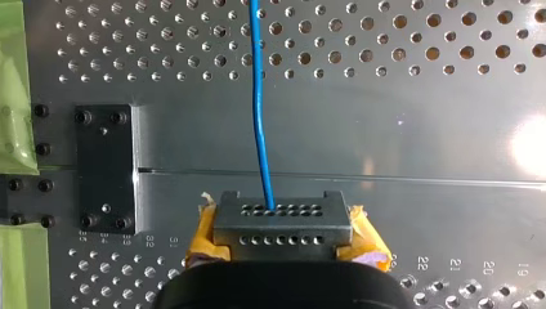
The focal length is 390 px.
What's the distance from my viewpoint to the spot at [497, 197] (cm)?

24cm

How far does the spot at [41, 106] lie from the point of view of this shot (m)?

0.31m

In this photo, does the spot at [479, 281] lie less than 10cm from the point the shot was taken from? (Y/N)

N

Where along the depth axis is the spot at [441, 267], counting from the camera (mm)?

255mm

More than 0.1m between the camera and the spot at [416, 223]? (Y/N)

Y

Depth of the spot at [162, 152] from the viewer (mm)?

291mm

